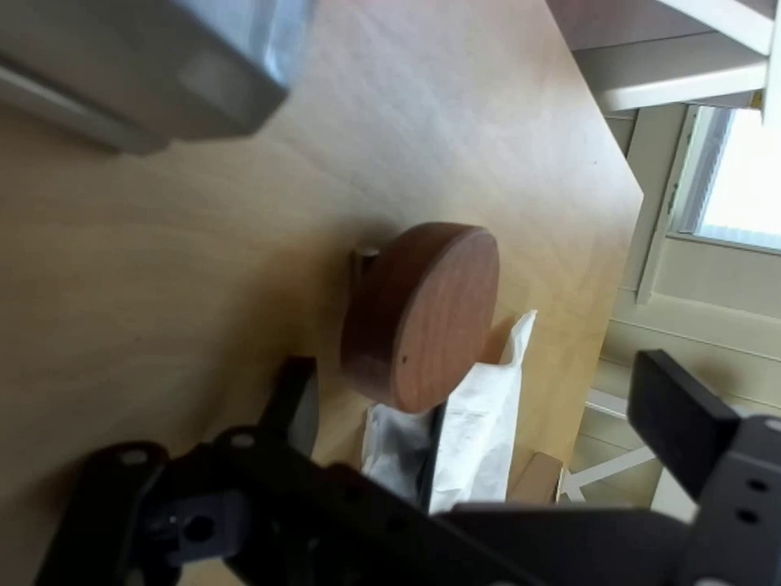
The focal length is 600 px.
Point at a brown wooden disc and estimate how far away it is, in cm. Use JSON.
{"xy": [417, 322], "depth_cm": 15.6}
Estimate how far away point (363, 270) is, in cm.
17.1
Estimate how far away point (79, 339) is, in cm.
10.4
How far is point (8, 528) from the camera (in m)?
0.102
